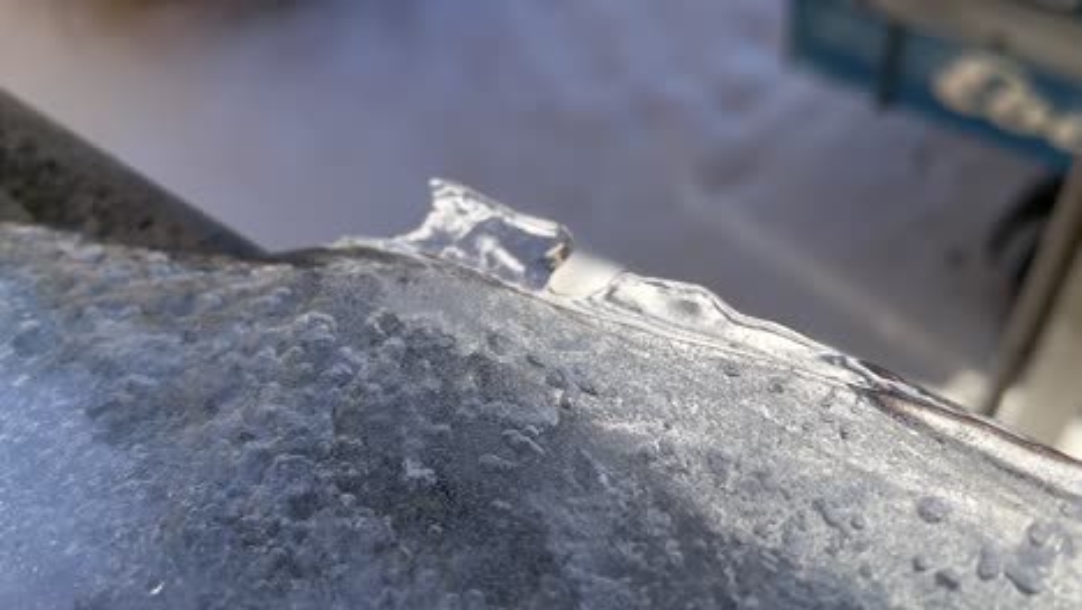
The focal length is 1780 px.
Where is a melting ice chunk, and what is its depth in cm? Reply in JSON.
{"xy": [491, 236], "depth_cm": 27.2}
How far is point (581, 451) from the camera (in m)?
0.229
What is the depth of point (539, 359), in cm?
24.0
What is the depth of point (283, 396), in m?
0.234
